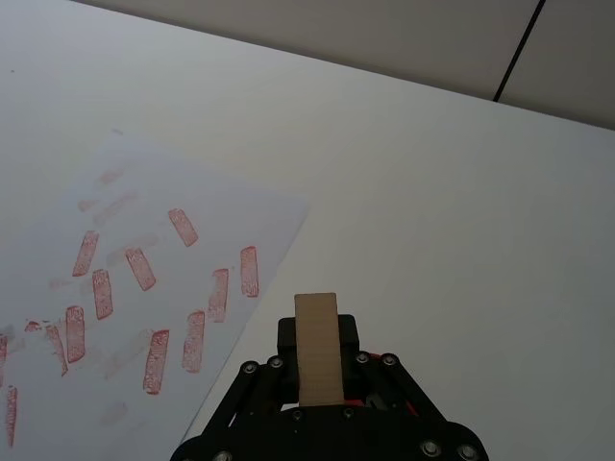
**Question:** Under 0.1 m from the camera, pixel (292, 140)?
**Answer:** Nope.

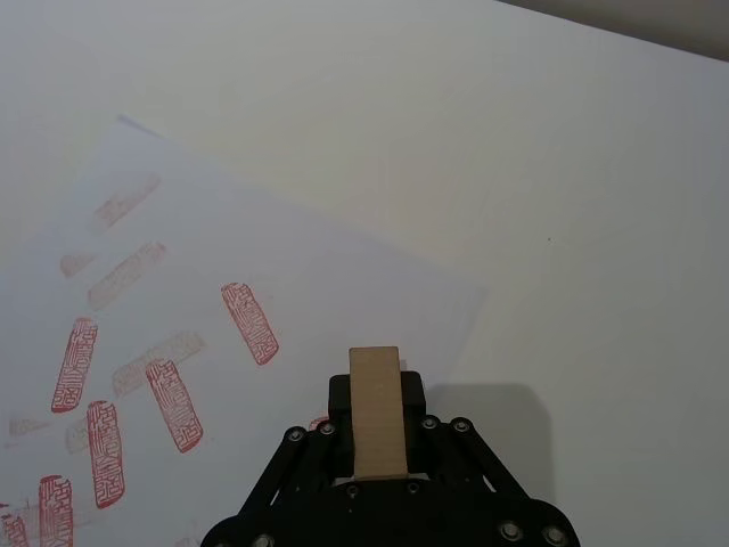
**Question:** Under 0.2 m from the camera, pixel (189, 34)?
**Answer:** Nope.

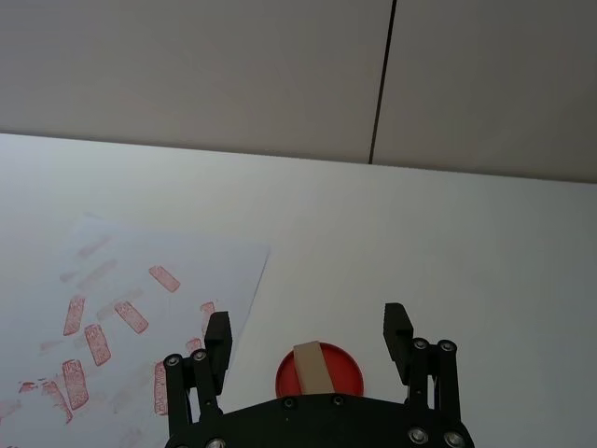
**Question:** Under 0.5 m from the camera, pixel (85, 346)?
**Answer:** Yep.

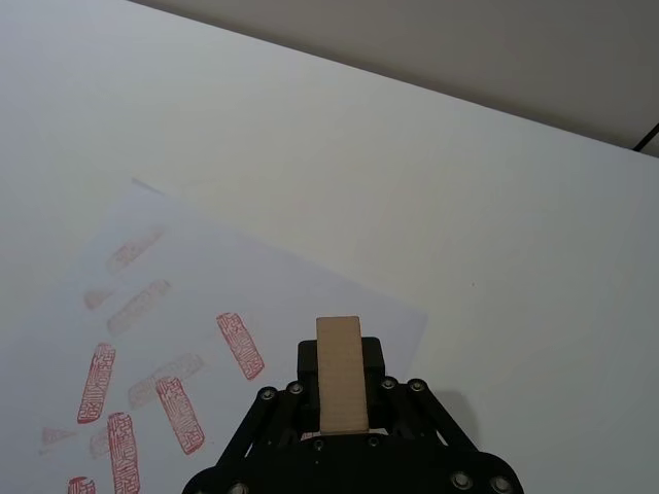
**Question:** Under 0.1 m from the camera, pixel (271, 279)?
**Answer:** Nope.

